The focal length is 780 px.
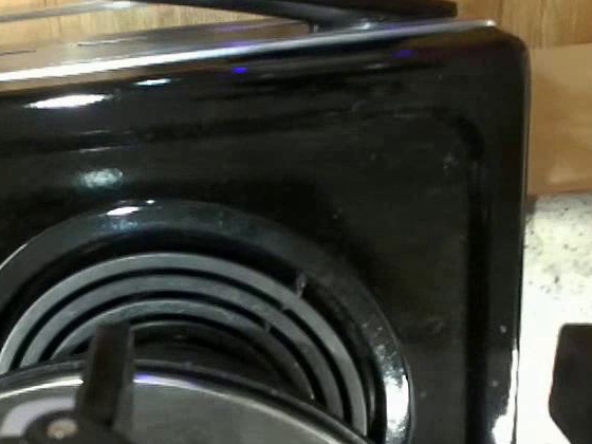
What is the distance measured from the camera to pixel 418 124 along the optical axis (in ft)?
1.130

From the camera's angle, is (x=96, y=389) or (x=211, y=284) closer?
(x=96, y=389)

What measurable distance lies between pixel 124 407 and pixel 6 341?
26.5 cm

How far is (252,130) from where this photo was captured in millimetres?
344

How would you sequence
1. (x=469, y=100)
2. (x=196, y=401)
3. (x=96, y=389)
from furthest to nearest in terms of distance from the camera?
(x=469, y=100) → (x=196, y=401) → (x=96, y=389)

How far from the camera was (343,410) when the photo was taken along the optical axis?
0.377 m

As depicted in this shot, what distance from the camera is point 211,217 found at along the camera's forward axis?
354mm

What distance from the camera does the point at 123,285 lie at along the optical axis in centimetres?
35.7

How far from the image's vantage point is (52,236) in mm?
356

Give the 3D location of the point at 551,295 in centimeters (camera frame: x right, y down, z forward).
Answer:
(13.3, 4.0, 42.7)

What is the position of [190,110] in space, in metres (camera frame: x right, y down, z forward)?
(-0.046, -0.048, 0.339)

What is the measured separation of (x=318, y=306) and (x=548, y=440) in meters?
0.183

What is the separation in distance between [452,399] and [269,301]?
0.105 meters

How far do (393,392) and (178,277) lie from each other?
0.390 ft

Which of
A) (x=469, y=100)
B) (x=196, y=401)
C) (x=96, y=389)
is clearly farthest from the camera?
(x=469, y=100)

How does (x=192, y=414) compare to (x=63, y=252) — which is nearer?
(x=192, y=414)

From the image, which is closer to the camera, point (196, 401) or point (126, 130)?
point (196, 401)

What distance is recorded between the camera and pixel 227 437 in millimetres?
307

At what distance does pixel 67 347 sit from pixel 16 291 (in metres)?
0.037

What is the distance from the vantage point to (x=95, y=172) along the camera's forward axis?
0.348 metres

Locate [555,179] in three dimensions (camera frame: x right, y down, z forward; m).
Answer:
(0.144, -0.023, 0.461)

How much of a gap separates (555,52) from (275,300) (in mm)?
862

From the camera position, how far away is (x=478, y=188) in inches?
13.86
